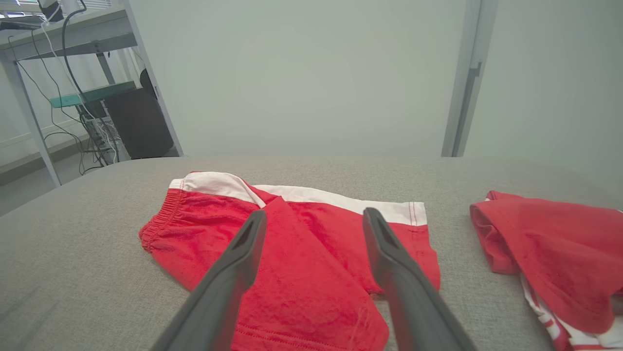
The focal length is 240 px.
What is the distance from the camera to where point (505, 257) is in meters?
0.211

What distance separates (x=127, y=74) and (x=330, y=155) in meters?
2.744

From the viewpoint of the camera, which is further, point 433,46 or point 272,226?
point 433,46

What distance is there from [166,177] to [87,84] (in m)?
2.678

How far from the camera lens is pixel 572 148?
63.7 cm

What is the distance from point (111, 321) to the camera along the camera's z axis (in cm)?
21.7

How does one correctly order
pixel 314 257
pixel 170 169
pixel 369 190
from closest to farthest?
pixel 314 257, pixel 369 190, pixel 170 169

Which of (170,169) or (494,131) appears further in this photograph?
(494,131)

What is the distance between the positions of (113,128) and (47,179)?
2.628 feet

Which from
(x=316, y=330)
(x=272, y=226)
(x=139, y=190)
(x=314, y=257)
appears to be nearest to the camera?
(x=316, y=330)

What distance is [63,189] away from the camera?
491mm

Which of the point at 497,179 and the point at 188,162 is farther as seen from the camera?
the point at 188,162

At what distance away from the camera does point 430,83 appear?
649 millimetres

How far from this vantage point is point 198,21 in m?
0.706

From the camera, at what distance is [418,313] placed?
6.2cm

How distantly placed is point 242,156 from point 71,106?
128.7 cm

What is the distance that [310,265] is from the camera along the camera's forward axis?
0.212 meters

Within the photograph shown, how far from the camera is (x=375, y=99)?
0.703 metres

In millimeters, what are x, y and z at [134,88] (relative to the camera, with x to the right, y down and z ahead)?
(-1145, -687, 1530)

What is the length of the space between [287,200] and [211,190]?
9.3cm

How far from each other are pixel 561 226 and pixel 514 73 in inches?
22.60

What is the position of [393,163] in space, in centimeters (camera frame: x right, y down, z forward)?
(14.8, -5.7, 43.5)

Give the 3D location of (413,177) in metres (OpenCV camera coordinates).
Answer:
(0.161, -0.027, 0.376)
